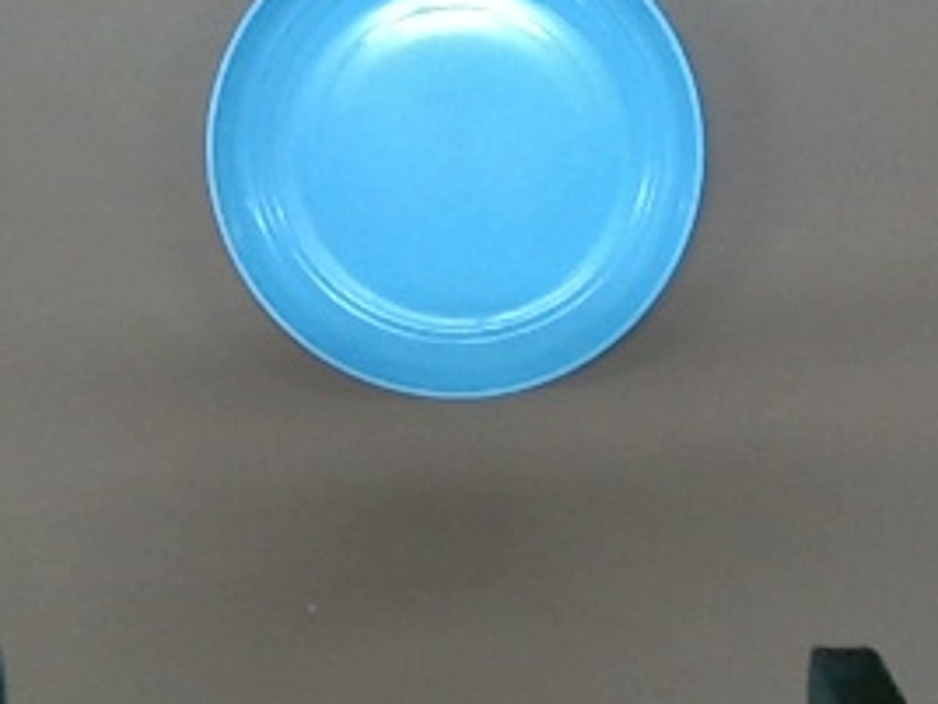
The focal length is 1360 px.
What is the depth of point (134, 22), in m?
0.559
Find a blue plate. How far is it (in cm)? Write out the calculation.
Position in the image: (453, 124)
Opposite edges: (208, 148), (701, 148)
Apparent size = 701 - 208 = 493 px
True size: about 19.6 cm
Distance from the camera = focal length * true size / apparent size = 1360 * 19.6 / 493 = 54.1 cm
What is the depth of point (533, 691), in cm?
58.7
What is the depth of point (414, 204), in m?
0.557
